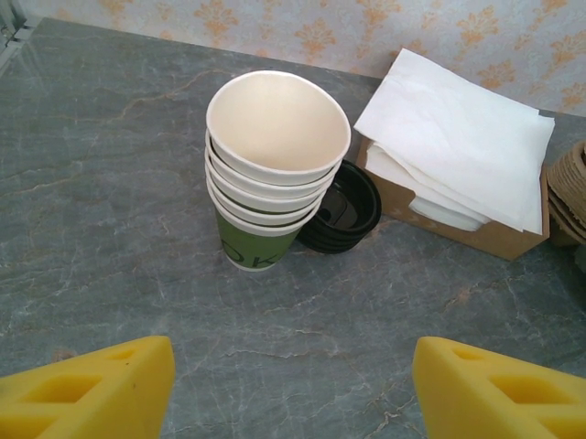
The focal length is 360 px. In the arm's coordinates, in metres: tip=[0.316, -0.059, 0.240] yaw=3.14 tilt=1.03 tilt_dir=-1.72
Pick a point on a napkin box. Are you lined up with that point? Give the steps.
Napkin box: at (495, 238)
Spot straight below the gripper: (232, 416)
Gap right in the picture ≈ 0.267 m
Gap up in the picture ≈ 0.169 m
Picture right, in the arm's axes = (cos(yaw), sin(yaw)) = (cos(3.14), sin(3.14)) = (-1.000, 0.002)
Picture up, in the arm's axes = (-sin(yaw), cos(yaw)) = (-0.002, -1.000)
Move = gap right * picture right + gap up * picture up = 0.267 * (-1.000, 0.002) + 0.169 * (-0.002, -1.000) = (-0.267, -0.168) m
New position = tip + move = (0.316, -0.059) + (-0.267, -0.168) = (0.049, -0.227) m
Length of the move = sqrt((-0.267)^2 + (-0.168)^2) = 0.315 m
Lined up (within 0.02 m)? 0.315 >= 0.02, so no
